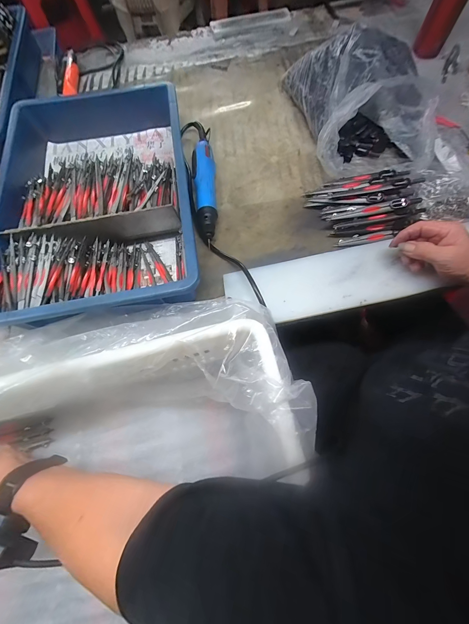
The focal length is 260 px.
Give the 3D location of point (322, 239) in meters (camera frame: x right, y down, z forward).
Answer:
(0.143, -0.118, 0.424)

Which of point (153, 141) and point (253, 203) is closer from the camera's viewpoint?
point (253, 203)

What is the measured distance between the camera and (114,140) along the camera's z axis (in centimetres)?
53.9

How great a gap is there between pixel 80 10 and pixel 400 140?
2.12 metres

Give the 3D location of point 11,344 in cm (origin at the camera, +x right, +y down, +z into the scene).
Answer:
(-30.3, 4.4, 35.4)

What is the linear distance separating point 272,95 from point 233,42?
0.774 ft

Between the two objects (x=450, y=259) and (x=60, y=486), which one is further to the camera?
(x=450, y=259)

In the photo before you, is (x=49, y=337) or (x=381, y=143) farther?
(x=381, y=143)

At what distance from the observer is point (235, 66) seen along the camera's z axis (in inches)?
24.77

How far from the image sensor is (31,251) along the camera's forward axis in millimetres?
354

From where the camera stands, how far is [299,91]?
0.53 m

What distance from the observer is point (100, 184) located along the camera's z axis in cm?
38.9

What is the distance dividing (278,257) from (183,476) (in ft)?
1.10

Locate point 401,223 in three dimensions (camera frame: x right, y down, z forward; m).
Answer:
(0.254, -0.136, 0.397)

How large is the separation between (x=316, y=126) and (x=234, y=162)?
0.17 metres

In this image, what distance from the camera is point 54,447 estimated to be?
379 millimetres

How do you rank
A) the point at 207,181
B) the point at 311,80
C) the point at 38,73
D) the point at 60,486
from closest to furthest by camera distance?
1. the point at 60,486
2. the point at 207,181
3. the point at 311,80
4. the point at 38,73

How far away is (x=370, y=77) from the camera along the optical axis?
1.399ft

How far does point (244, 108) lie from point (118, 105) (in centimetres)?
25.3

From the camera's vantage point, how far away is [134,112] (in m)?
0.53

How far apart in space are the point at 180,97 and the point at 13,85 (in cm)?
31.7

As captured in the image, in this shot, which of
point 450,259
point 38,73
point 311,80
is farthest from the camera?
point 38,73

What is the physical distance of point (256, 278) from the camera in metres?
0.39
